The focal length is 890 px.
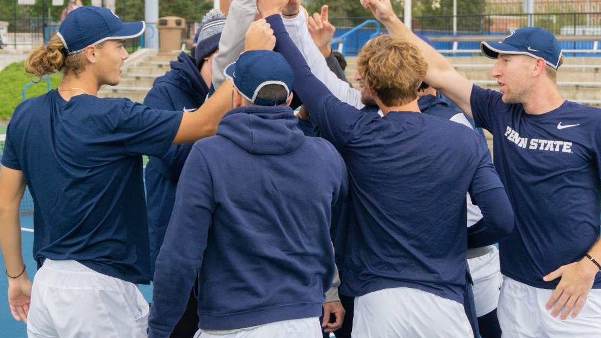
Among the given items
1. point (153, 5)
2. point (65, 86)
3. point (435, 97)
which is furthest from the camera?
point (153, 5)

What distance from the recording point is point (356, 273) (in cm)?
362

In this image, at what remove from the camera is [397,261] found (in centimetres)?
350

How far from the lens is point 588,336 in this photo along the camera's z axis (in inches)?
144

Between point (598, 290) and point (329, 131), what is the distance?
135 centimetres

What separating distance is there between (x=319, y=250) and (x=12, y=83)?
31.4 meters

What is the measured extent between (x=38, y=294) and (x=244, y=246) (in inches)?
38.2

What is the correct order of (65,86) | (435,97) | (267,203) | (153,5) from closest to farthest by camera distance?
(267,203), (65,86), (435,97), (153,5)

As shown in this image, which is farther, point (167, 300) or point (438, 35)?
point (438, 35)

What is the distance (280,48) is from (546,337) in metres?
1.66

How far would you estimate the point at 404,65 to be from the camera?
11.4 ft

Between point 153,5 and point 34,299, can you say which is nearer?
point 34,299

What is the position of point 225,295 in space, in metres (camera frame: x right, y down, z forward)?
(-0.25, 0.43, 3.09)

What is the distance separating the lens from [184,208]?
9.88 ft

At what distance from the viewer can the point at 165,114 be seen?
3.46 m

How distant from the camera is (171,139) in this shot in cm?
344

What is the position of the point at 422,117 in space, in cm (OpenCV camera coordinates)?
(49, -20, 351)

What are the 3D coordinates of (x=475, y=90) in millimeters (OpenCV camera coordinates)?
(848, -378, 4247)

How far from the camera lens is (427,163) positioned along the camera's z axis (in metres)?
3.45

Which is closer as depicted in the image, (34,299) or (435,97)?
(34,299)

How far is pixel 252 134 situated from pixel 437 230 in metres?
0.93

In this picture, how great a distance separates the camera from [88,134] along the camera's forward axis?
342cm

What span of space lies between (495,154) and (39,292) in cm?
203
